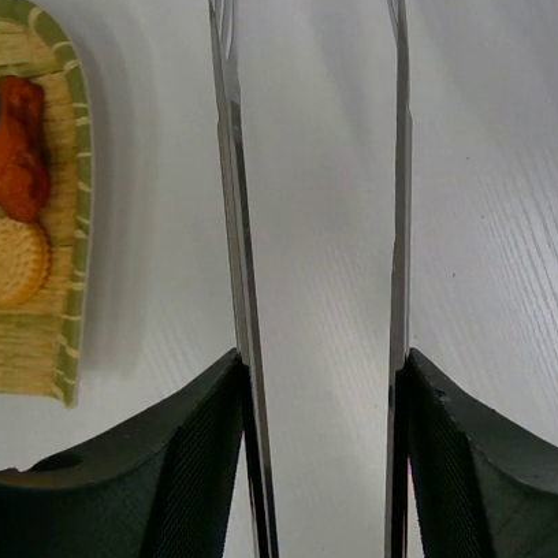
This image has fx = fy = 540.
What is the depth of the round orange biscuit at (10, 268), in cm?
28.9
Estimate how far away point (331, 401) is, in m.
0.284
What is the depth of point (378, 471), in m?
0.283
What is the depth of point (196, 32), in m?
0.276
